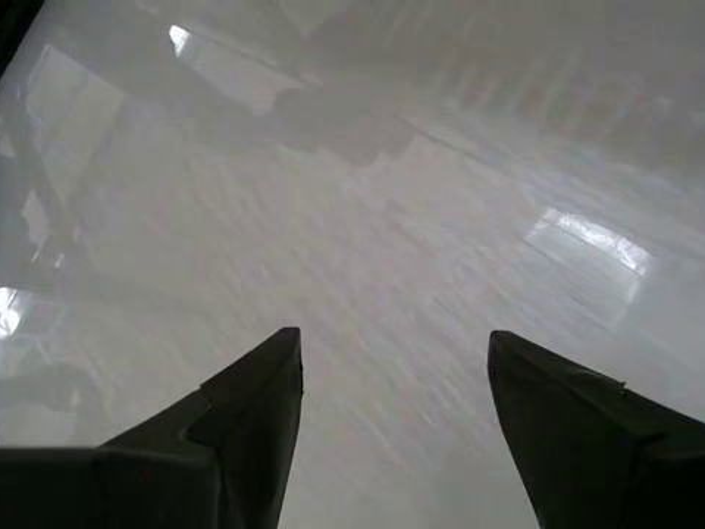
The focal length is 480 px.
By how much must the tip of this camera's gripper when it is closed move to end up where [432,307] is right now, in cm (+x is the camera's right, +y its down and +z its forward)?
(2.9, 0.3, 12.8)

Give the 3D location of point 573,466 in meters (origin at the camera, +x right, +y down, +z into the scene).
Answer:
(0.034, 0.031, 0.073)

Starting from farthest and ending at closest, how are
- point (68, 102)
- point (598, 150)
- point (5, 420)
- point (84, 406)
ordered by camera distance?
point (68, 102) > point (5, 420) > point (84, 406) > point (598, 150)

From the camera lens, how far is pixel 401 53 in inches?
11.10

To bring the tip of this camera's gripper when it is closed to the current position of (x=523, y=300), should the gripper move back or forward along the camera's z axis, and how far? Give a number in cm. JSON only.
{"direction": "forward", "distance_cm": 10.8}

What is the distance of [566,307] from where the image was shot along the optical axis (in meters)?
0.208

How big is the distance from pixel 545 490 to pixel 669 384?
0.138 m

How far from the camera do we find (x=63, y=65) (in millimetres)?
477

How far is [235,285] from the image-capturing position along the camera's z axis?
30.1 centimetres

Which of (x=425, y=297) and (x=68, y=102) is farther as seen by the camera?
(x=68, y=102)

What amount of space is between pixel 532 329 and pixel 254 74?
0.257 metres

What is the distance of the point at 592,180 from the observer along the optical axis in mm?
215

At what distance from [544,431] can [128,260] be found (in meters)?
0.344

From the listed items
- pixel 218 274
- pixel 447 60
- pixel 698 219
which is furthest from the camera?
pixel 218 274

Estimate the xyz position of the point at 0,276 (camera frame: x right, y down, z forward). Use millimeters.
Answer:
(-331, 12, 440)

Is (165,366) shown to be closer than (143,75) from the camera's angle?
Yes

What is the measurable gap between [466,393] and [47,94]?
502 millimetres

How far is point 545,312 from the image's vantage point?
21.2 cm

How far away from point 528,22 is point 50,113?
17.71 inches

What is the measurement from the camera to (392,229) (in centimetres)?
25.8

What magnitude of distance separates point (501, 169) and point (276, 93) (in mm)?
169

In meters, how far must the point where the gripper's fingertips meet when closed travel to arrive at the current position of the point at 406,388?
0.132

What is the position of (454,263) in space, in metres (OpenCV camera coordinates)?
(0.051, 0.000, 0.237)

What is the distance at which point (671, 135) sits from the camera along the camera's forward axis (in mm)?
204

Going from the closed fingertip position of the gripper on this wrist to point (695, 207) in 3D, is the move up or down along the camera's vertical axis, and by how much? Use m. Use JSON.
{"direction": "up", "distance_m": 0.042}

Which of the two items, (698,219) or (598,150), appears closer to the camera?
(698,219)

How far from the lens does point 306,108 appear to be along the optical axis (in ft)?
1.010
